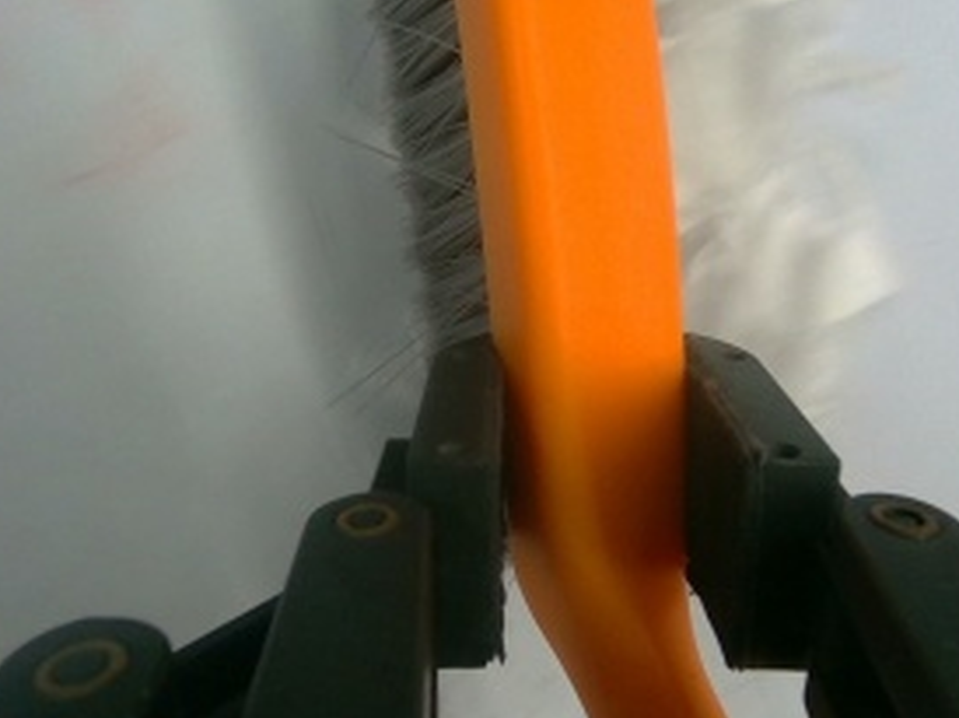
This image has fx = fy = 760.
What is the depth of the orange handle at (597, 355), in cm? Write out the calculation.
True size ≈ 2.1 cm
Opposite edges: (507, 367), (680, 345)
Apparent size = √((680 - 507)² + (367 - 345)²) = 174 px
Depth = focal length × true size / apparent size = 760 × 2.1 / 174 = 9.2 cm
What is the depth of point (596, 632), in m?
0.091
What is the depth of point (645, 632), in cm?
9.1
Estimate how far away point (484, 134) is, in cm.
9.0
